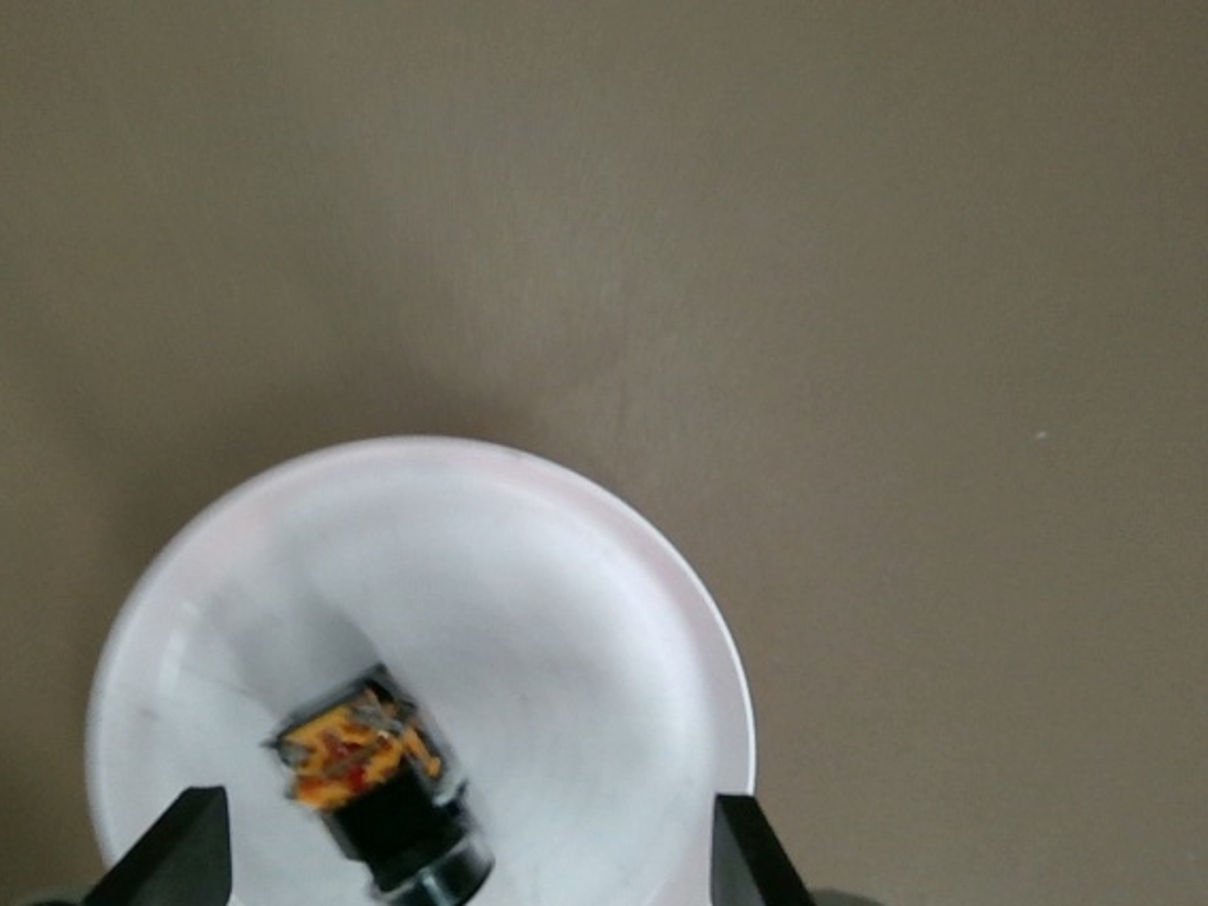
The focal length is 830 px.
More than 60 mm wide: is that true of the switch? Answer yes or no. no
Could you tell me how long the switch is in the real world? 65 mm
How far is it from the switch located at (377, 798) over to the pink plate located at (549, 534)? 84 mm
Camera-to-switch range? 217 mm
